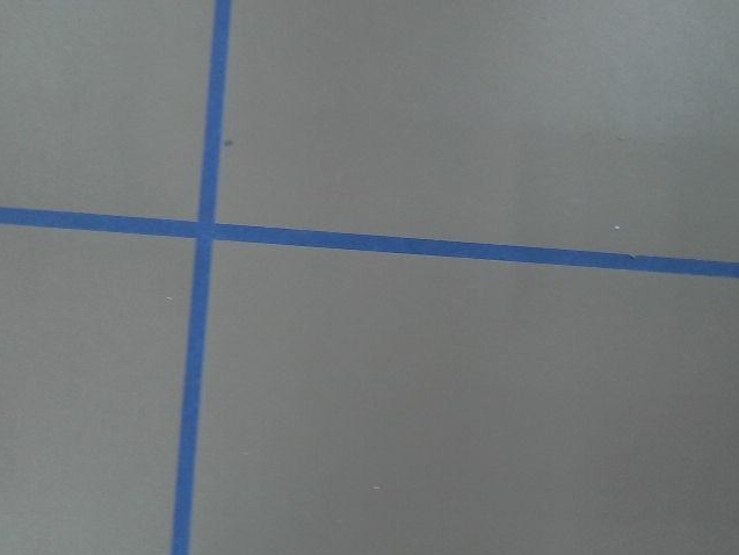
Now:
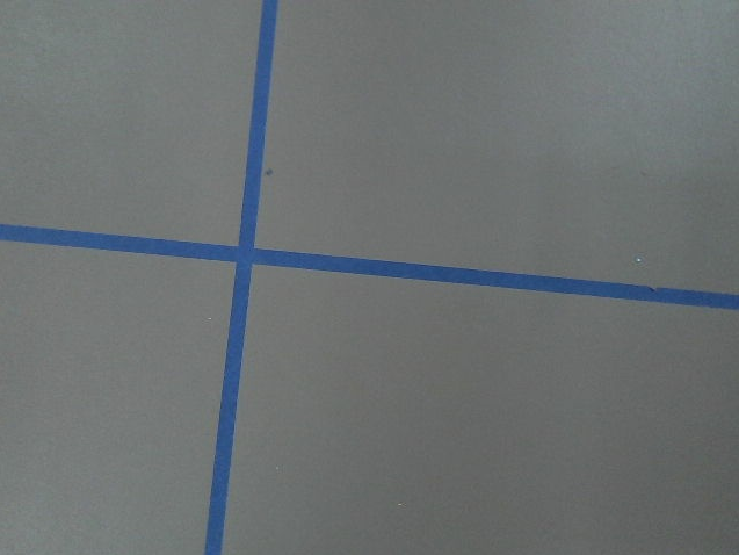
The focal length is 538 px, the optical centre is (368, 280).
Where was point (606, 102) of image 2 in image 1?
[579, 66]
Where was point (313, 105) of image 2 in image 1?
[275, 72]
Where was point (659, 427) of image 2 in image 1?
[643, 400]
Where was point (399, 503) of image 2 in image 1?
[375, 487]
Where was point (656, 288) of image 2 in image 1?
[636, 256]
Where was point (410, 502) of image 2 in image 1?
[386, 485]
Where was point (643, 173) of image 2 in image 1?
[619, 138]
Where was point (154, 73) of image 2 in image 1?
[106, 41]
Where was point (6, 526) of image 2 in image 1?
out of view
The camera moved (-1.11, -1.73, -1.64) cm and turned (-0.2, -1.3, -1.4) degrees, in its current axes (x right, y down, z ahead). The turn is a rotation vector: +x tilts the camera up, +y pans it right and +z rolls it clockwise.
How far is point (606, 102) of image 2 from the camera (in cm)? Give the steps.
Same point in image 1: (579, 66)
Lens distortion: small
Corrected for the turn = (579, 66) rotated by (0.2, 1.3, 1.4) degrees = (599, 67)
Disparity in y = 67 - 102 = -35 px
Pixels from centre = 67 - 280 = -213 px
Depth = (focal length * move down - pixels from centre * move ahead) / disparity = (538 * (-1.73) - (-213) * (-1.64)) / (-35) = (-930.74 - 349.32) / (-35) = -1280.06 / (-35) = 36.6 cm
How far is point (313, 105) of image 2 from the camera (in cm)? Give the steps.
Same point in image 1: (275, 72)
Lens distortion: small
Corrected for the turn = (275, 72) rotated by (0.2, 1.3, 1.4) degrees = (293, 69)
Disparity in y = 69 - 105 = -36 px
Pixels from centre = 69 - 280 = -211 px
Depth = (focal length * move down - pixels from centre * move ahead) / disparity = (538 * (-1.73) - (-211) * (-1.64)) / (-36) = (-930.74 - 346.04) / (-36) = -1276.78 / (-36) = 35.5 cm
